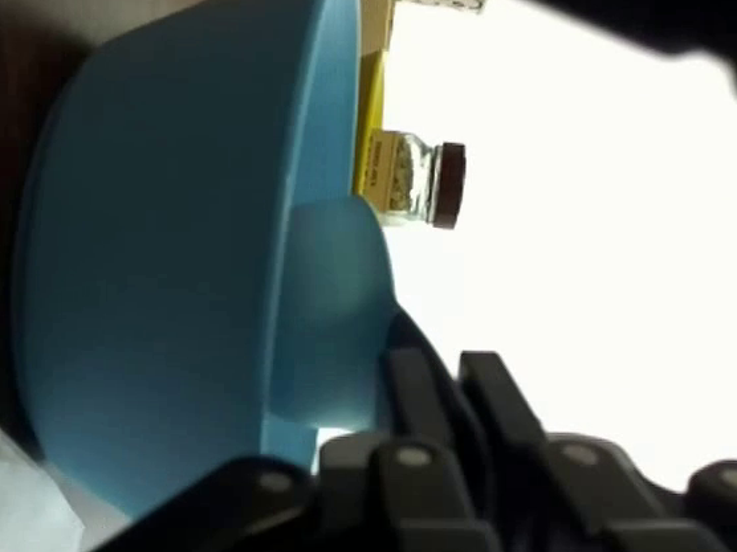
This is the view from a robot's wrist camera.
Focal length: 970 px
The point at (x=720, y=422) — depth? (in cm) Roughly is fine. 115
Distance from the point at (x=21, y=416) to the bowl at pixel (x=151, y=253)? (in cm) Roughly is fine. 7
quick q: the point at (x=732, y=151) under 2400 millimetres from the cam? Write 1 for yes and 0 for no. 1
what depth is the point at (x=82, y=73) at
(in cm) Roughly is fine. 23
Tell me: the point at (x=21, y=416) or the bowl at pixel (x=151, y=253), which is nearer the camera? bowl at pixel (x=151, y=253)
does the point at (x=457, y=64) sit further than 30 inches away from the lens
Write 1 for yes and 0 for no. 1
